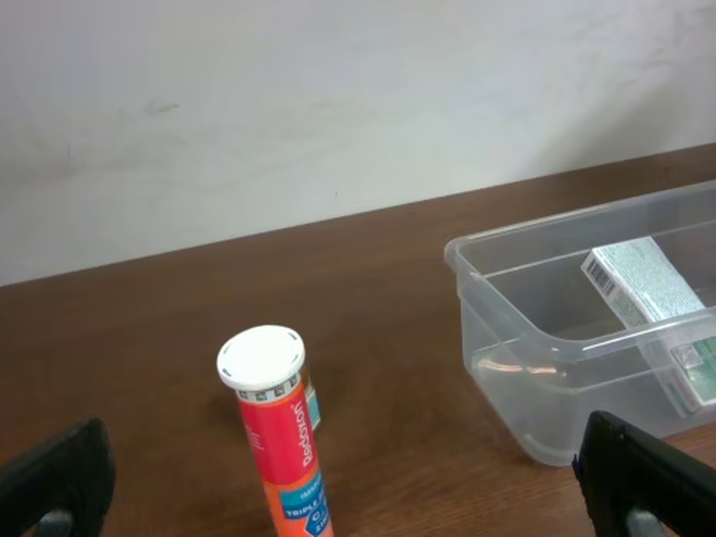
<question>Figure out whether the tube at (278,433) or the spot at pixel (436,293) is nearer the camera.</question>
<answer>The nearer one is the tube at (278,433).</answer>
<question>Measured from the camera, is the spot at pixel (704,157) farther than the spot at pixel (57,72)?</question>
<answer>Yes.</answer>
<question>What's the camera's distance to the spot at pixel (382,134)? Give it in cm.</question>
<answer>Around 61.4 cm.</answer>
